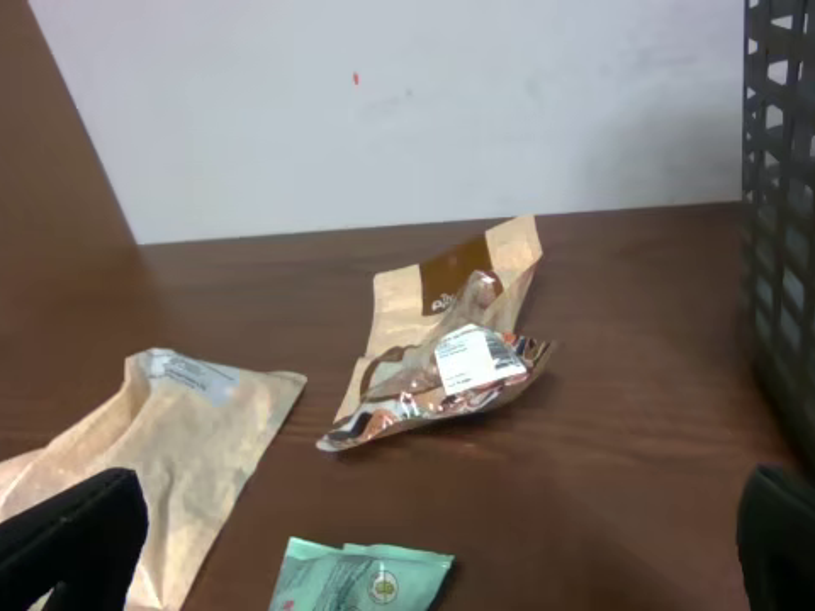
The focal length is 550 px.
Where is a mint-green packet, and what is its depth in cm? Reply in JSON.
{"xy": [359, 577], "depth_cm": 23.2}
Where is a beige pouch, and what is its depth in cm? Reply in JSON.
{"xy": [185, 426], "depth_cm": 34.8}
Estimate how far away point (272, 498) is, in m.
0.329
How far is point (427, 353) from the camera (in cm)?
36.4
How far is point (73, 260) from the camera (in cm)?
64.5
